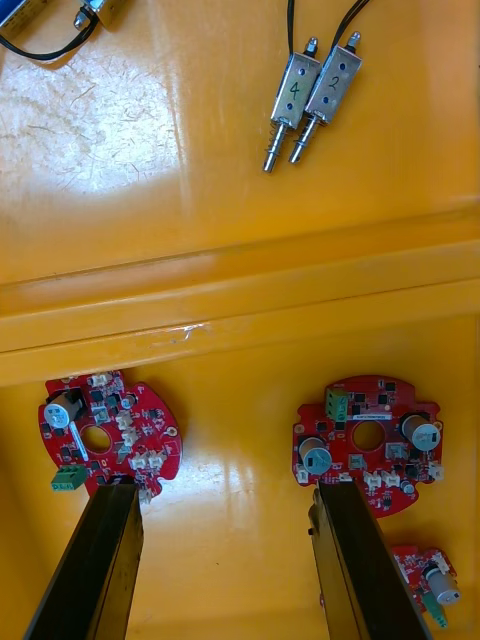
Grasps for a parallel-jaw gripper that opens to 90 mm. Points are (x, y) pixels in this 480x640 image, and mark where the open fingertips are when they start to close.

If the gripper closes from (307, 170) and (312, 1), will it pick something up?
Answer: No

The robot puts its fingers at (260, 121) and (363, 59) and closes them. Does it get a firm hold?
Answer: No

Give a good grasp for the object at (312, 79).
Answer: [[250, 89], [343, 139]]

